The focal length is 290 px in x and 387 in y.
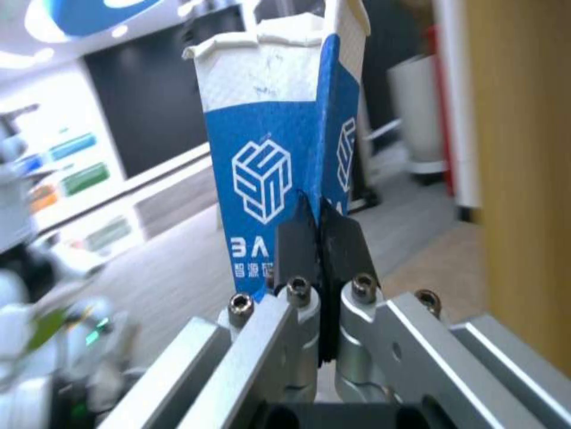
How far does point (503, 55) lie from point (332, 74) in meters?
0.25

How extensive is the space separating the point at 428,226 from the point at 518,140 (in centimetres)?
89.0

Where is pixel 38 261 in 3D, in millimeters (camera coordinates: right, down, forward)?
(-788, 115, 914)

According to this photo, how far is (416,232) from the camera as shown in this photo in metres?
1.13

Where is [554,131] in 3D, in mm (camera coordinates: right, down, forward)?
(300, -68, 314)

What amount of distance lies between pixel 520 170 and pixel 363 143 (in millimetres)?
1130

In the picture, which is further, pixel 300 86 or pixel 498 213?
pixel 498 213

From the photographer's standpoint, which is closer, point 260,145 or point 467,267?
point 260,145

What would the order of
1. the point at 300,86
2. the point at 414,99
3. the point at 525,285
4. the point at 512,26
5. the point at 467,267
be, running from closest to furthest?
the point at 300,86 < the point at 512,26 < the point at 525,285 < the point at 467,267 < the point at 414,99

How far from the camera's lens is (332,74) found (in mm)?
132

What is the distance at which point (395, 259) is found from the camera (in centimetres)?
104.6

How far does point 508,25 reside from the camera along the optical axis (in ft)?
0.89

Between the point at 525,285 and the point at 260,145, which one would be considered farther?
the point at 525,285

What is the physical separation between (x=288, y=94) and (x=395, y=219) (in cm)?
123.4

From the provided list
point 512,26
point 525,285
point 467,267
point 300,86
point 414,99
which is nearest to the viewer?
point 300,86

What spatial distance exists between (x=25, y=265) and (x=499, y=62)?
1.20m

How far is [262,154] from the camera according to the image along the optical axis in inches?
5.65

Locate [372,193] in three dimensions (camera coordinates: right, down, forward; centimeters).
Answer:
(44.4, -7.7, 144.1)

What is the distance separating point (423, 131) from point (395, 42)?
2.926 ft

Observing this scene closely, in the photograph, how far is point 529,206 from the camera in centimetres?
31.8

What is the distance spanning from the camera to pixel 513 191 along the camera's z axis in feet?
1.02

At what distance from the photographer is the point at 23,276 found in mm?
875

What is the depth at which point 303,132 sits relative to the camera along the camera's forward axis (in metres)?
0.14
